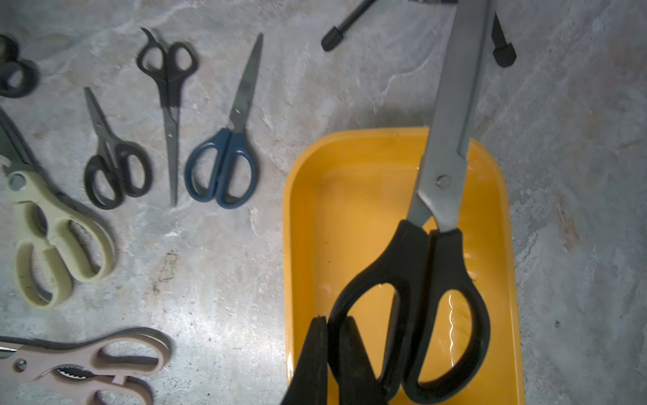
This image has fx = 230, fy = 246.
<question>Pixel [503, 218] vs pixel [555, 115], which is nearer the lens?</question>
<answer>Weighing pixel [503, 218] against pixel [555, 115] for camera distance, the nearer is pixel [503, 218].</answer>
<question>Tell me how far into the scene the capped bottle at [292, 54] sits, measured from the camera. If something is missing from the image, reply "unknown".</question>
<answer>unknown</answer>
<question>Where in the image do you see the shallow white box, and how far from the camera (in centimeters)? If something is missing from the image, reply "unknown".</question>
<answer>unknown</answer>
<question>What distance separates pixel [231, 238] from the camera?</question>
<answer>From where the picture was taken, pixel [231, 238] is about 22.9 cm away.</answer>
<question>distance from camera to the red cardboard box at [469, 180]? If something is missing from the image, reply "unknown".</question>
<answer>unknown</answer>
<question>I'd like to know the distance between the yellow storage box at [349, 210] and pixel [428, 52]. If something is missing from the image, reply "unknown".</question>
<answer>The yellow storage box at [349, 210] and pixel [428, 52] are 18.2 cm apart.</answer>
